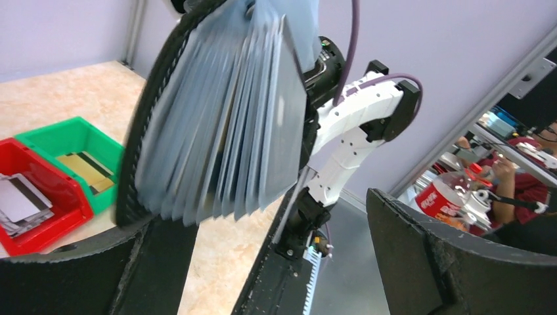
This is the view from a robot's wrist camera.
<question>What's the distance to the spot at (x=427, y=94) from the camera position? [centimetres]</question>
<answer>Roughly 78.8 cm from the viewpoint.</answer>
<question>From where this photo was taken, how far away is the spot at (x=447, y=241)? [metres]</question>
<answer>Estimated at 0.079 m.</answer>
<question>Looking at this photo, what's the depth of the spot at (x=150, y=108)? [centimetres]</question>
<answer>I'd say 8.9 cm.</answer>
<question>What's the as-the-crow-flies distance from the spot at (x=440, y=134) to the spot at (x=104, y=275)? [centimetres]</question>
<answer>Somewhere around 91.5 cm.</answer>
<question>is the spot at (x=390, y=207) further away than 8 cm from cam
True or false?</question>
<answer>True</answer>
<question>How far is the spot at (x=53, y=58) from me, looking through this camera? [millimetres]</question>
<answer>741 mm, roughly.</answer>
